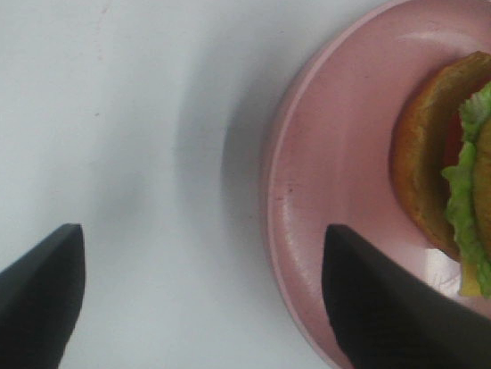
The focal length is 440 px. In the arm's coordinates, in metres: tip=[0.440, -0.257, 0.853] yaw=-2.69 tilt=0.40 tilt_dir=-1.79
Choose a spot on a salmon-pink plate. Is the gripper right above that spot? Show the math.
Salmon-pink plate: pixel (322, 174)
Going straight down, the gripper lands at: (150, 193)
Offset right in the picture: about 0.088 m
Offset up in the picture: about 0.007 m
Picture right, in the arm's axes = (cos(yaw), sin(yaw)) = (cos(-2.69), sin(-2.69)) = (-0.900, -0.436)
Picture up, in the arm's axes = (-sin(yaw), cos(yaw)) = (0.436, -0.900)
Move = offset right * picture right + offset up * picture up = 0.088 * (-0.900, -0.436) + 0.007 * (0.436, -0.900) = (-0.076, -0.045) m
Target = tip + move = (0.440, -0.257) + (-0.076, -0.045) = (0.364, -0.302) m
Length of the move = sqrt((-0.076)^2 + (-0.045)^2) = 0.088 m
Lined up (within 0.02 m)? 0.088 >= 0.02, so no
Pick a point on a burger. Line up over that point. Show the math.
Burger: pixel (446, 166)
Going straight down, the gripper lands at: (150, 193)
Offset right in the picture: about 0.136 m
Offset up in the picture: about 0.014 m
Picture right, in the arm's axes = (cos(yaw), sin(yaw)) = (cos(-2.69), sin(-2.69)) = (-0.900, -0.436)
Picture up, in the arm's axes = (-sin(yaw), cos(yaw)) = (0.436, -0.900)
Move = offset right * picture right + offset up * picture up = 0.136 * (-0.900, -0.436) + 0.014 * (0.436, -0.900) = (-0.116, -0.072) m
Target = tip + move = (0.440, -0.257) + (-0.116, -0.072) = (0.324, -0.329) m
Length of the move = sqrt((-0.116)^2 + (-0.072)^2) = 0.137 m
Lined up already (within 0.02 m)? 0.137 >= 0.02, so no
